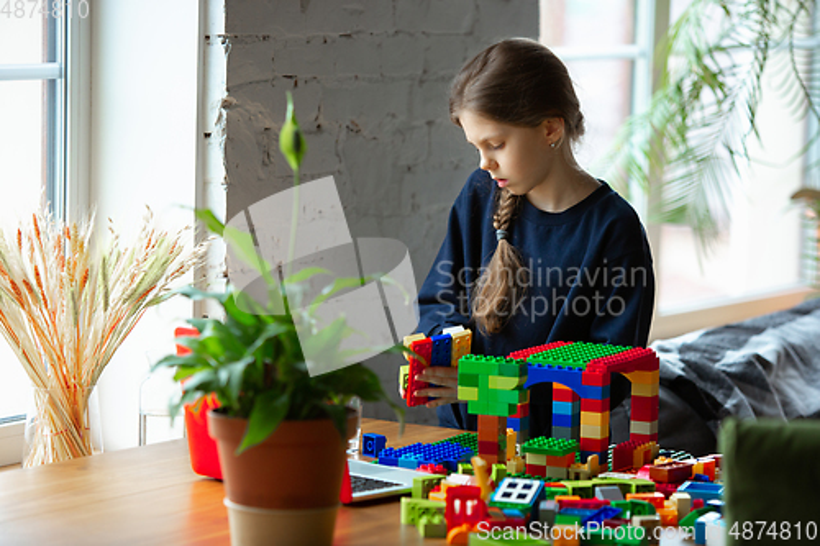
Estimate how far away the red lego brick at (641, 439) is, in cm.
232.0
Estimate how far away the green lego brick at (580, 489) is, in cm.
217.4
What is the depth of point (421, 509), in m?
2.136
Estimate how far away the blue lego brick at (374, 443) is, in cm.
233.3
